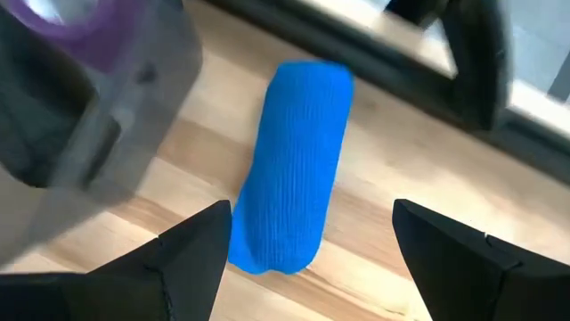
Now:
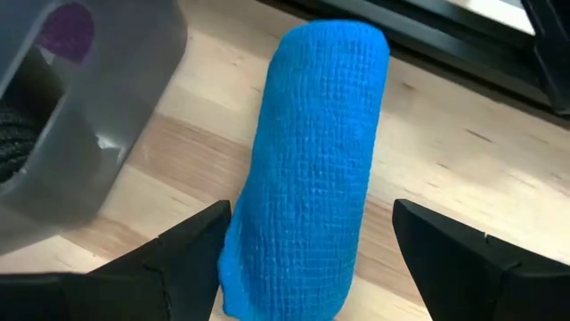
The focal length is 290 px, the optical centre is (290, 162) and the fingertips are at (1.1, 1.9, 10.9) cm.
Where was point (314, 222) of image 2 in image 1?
[295, 204]
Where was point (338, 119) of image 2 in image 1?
[316, 136]
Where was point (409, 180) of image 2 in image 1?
[367, 174]
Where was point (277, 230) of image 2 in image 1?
[269, 208]
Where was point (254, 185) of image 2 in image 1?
[254, 178]
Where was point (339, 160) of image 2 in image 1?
[316, 163]
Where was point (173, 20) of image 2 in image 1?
[192, 45]
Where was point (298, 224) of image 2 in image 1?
[284, 205]
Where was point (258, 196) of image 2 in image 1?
[257, 185]
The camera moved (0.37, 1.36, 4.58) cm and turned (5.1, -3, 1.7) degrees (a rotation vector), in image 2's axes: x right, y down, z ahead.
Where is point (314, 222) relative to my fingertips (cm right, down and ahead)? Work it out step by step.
Match in image 1: (295, 204)
Lens distortion: small, but there's too little parallax to triangulate reliably
Estimated depth ≈ 9.0 cm
Right of the camera = (x − centre x) × depth / focal length = (314 − 290) × 9.0 / 290 = 0.7 cm
Down from the camera = (y − centre y) × depth / focal length = (222 − 162) × 9.0 / 290 = 1.9 cm
From the fingertips = (right, down, depth) − fingertips = (0.7, 1.9, 9.0) − (1.1, 1.9, 10.9) = (-0.4, 0.0, -1.9) cm
If I closed now, would that point be between the fingertips? yes
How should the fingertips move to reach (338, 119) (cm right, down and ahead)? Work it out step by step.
Match in image 1: (316, 136)
Lens distortion: small
Corrected for the turn = (316, 136) rotated by (-5.1, 3, -1.7) degrees = (331, 161)
Disparity in y = 161 − 119 = 42 px
Pixels from centre = 161 − 162 = -1 px
Depth = (focal length × move down − pixels from centre × move ahead) / disparity = (290 × 1.36 − (-1) × 4.58) / 42 = (394.4 − (-4.58)) / 42 = 398.98 / 42 = 9.5 cm
Right of the camera = (x − centre x) × depth / focal length = (338 − 290) × 9.5 / 290 = 1.6 cm
Down from the camera = (y − centre y) × depth / focal length = (119 − 162) × 9.5 / 290 = -1.4 cm
From the fingertips = (right, down, depth) − fingertips = (1.6, -1.4, 9.5) − (1.1, 1.9, 10.9) = (0.5, -3.3, -1.4) cm
If I closed now, would that point be between the fingertips? no
